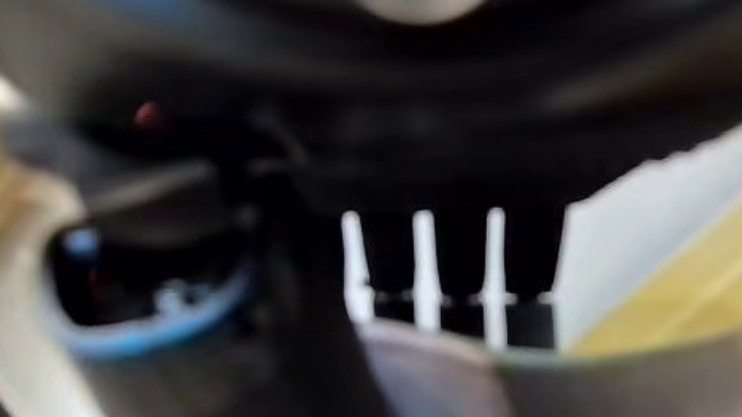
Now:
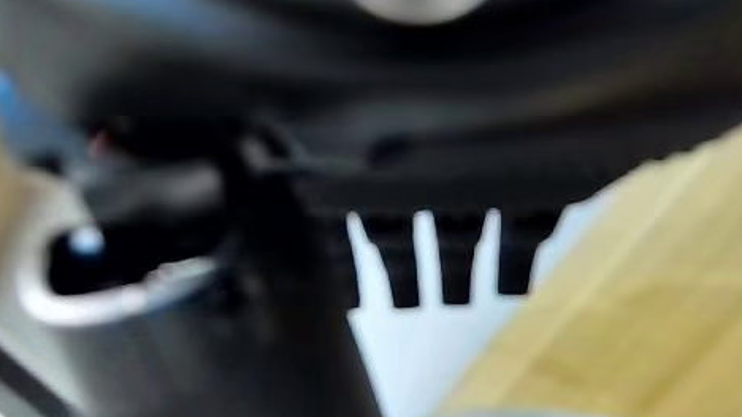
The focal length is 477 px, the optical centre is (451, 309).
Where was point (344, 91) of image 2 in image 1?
on the gripper
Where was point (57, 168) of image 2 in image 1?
on the gripper
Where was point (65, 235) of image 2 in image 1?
on the gripper
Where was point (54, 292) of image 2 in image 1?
on the gripper
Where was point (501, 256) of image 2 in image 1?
on the gripper
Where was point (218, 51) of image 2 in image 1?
on the gripper
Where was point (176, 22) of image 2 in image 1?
on the gripper
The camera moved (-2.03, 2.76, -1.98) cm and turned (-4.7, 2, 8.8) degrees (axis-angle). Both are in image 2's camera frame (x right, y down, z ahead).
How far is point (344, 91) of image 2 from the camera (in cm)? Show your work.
In image 1: it moves with the camera, so can't triangulate
Depth ≈ 4.6 cm
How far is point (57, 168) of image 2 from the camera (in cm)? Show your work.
In image 1: it moves with the camera, so can't triangulate
Depth ≈ 5.1 cm
